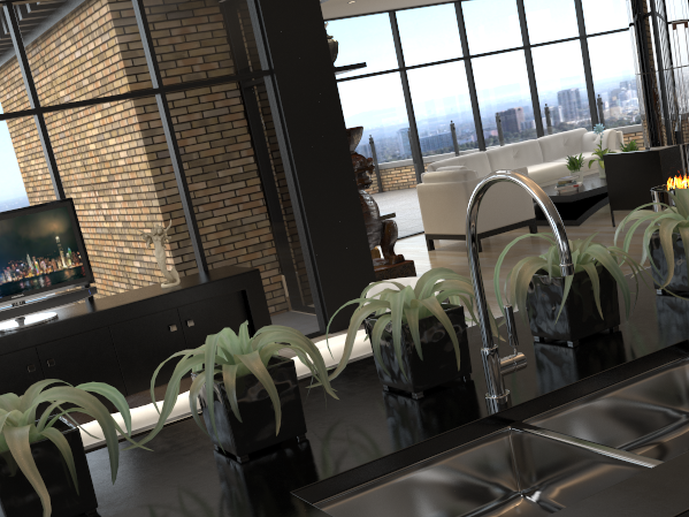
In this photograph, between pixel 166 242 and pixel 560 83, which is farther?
pixel 560 83

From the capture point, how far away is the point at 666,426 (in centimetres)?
195

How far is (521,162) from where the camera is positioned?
13345 millimetres

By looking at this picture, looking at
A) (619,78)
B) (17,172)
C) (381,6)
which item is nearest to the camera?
(17,172)

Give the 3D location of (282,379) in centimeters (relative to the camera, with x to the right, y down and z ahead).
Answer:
(-11, 22, 183)

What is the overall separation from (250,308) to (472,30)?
7550mm

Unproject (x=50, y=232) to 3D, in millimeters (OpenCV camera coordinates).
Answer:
(-1866, -156, 6680)

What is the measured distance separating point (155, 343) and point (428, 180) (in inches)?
201

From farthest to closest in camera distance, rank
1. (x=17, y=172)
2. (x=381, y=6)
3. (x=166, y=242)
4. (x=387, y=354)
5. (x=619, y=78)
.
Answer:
(x=619, y=78), (x=381, y=6), (x=166, y=242), (x=17, y=172), (x=387, y=354)

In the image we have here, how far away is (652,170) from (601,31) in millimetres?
5192

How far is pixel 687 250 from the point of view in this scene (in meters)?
2.26

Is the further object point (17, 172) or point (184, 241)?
point (184, 241)

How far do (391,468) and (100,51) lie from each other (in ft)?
20.1

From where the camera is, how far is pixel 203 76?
25.0ft

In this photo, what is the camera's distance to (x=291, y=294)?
7.98m

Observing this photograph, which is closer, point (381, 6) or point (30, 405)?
point (30, 405)

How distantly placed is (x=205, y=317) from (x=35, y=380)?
3.81 feet

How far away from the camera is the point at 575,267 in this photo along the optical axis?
6.98ft

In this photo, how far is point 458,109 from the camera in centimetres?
1333

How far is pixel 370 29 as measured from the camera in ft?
41.7

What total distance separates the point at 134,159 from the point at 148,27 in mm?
913

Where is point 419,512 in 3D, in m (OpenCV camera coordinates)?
(0.13, 0.43, 1.70)

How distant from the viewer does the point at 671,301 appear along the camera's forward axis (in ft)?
7.56
